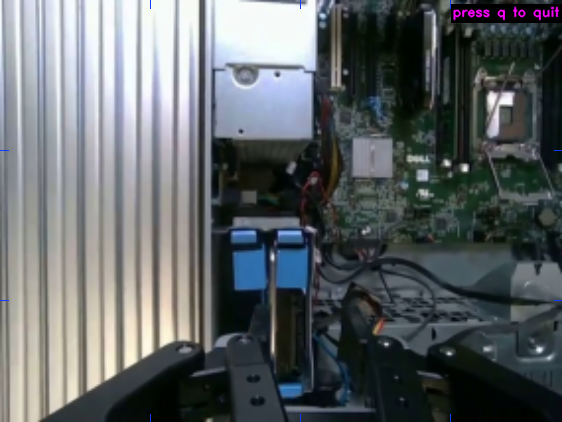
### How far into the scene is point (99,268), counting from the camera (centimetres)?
about 37.6 centimeters

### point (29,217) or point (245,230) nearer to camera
point (245,230)

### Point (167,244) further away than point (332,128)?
yes

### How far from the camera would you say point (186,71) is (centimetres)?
about 37.8 centimeters

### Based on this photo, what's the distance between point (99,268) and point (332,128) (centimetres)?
about 28.6 centimeters

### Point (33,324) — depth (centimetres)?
about 37.0 centimeters

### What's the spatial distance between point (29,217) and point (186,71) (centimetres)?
about 23.0 centimeters

